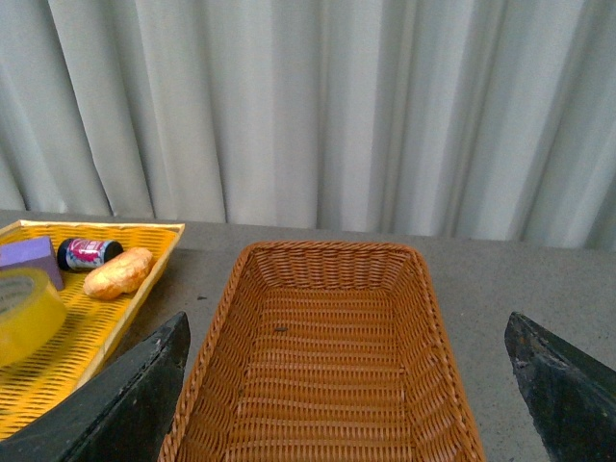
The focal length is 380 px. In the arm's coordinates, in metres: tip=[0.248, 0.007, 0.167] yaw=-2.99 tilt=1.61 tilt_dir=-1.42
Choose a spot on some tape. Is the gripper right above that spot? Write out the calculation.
Tape: at (33, 310)
Spot straight below the gripper: below the image
Error right in the image ≈ -0.308 m
Error up in the image ≈ 0.245 m
Image right, in the arm's axes = (cos(yaw), sin(yaw)) = (cos(-2.99), sin(-2.99)) = (-0.989, -0.151)
Image up, in the arm's axes = (-sin(yaw), cos(yaw)) = (0.151, -0.989)
Move = error right × image right + error up × image up = -0.308 × (-0.989, -0.151) + 0.245 × (0.151, -0.989) = (0.342, -0.196) m
New position = tip + move = (0.248, 0.007) + (0.342, -0.196) = (0.590, -0.189) m
Length of the move = √(0.342² + (-0.196)²) = 0.394 m
Lined up (within 0.02 m)? 0.394 ≥ 0.02, so no
